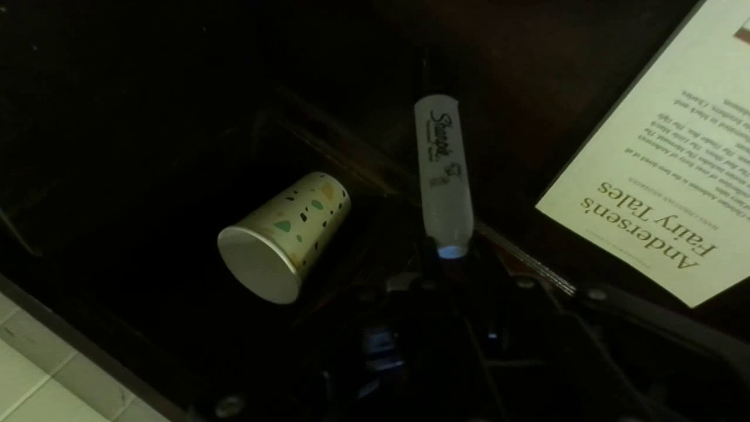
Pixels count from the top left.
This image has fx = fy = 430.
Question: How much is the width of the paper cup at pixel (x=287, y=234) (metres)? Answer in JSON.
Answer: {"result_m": 0.069}

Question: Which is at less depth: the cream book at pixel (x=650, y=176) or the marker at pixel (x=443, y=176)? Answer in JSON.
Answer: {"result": "marker"}

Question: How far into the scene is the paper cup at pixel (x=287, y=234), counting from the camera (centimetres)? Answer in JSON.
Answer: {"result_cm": 35.3}

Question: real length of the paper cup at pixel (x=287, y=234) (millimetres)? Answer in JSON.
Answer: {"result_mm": 126}

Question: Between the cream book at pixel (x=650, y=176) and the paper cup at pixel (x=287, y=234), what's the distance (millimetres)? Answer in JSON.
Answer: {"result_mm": 262}

